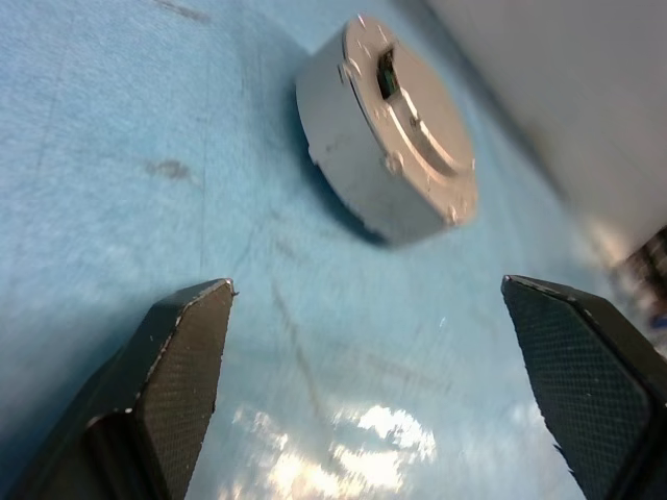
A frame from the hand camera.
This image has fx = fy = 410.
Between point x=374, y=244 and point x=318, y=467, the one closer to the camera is point x=318, y=467.
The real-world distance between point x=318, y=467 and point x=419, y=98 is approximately 12.8 cm.
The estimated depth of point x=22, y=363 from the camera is 7.8 cm.
